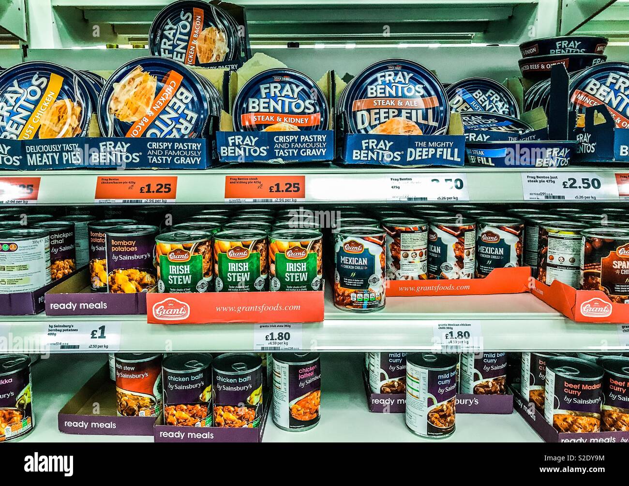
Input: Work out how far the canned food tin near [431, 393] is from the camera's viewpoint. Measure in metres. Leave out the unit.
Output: 0.925
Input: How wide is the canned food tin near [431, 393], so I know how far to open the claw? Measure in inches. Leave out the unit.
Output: 2.8
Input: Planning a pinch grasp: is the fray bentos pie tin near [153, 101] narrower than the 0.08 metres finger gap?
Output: no
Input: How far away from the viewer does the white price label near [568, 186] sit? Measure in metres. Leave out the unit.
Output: 0.857
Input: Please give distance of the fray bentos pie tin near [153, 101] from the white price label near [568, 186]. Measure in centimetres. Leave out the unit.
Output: 56.7
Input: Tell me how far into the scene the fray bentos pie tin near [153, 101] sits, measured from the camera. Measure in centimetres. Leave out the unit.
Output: 91.0
